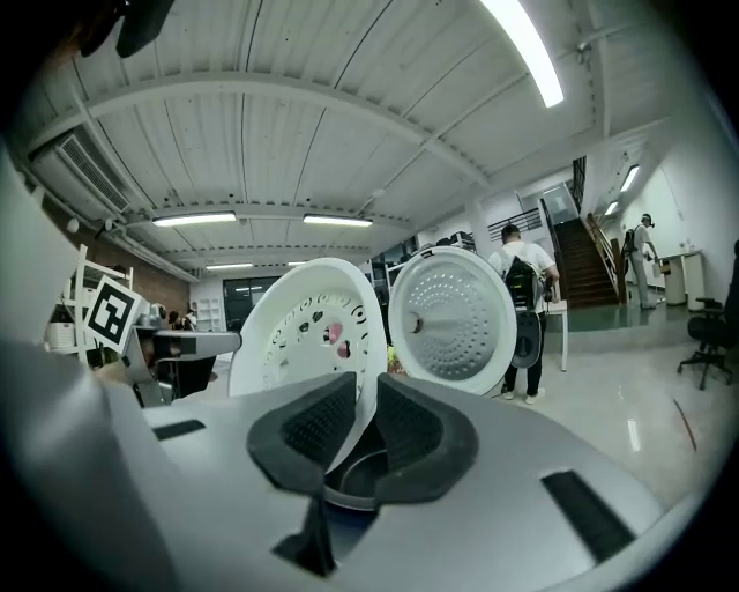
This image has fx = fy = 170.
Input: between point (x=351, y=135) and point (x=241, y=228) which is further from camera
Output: point (x=241, y=228)
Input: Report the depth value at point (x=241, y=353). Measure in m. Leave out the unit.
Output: 0.19
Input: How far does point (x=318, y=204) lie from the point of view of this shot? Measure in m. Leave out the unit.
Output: 2.71
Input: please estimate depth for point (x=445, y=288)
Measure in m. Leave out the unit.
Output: 0.28
